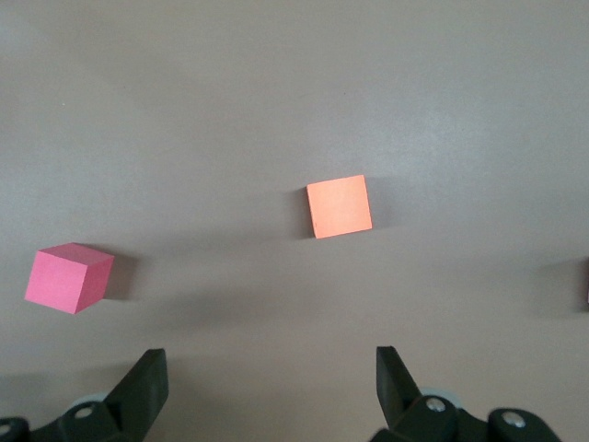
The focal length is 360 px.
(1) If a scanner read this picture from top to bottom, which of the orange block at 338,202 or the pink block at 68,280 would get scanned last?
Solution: the pink block
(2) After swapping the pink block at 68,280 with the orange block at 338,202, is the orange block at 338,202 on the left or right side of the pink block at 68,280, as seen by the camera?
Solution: left
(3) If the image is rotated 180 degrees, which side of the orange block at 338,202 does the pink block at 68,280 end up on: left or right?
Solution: right
